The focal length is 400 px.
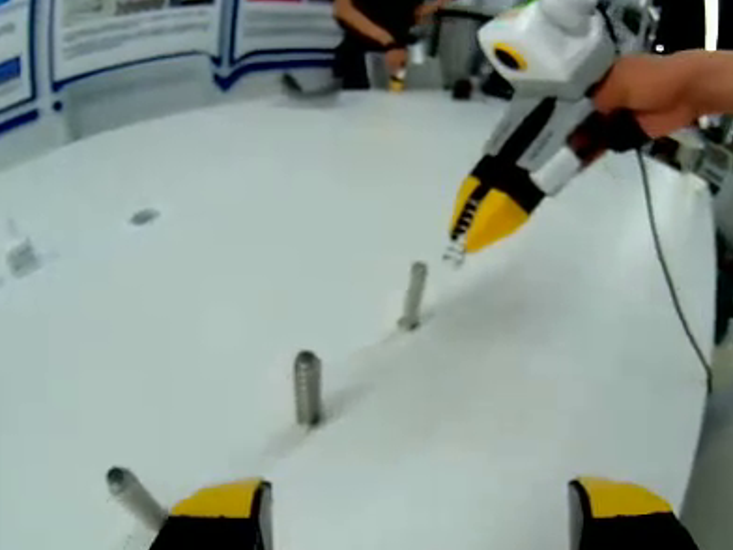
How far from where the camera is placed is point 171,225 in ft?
1.40

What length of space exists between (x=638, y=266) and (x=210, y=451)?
1.797 feet

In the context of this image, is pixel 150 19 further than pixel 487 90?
No

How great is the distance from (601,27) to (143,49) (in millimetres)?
2148

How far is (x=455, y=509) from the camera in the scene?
0.19 metres

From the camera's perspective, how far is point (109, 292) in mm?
321

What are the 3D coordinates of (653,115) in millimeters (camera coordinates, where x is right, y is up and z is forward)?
(208, 125, 221)

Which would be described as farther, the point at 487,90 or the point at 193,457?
the point at 487,90

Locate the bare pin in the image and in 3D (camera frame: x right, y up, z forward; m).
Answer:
(414, 294), at (0.036, -0.015, 0.300)

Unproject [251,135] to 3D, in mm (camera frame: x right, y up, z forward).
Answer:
(-233, 277, 737)

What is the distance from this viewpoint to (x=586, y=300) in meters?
0.38

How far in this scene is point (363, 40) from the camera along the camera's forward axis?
1.34m

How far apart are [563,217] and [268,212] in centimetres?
43.2

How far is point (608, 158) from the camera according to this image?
1.02 meters

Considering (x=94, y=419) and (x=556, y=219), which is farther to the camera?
(x=556, y=219)

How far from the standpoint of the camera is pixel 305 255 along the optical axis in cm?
39.7

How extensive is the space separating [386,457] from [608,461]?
0.16 meters

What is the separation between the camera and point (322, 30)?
7.288 ft
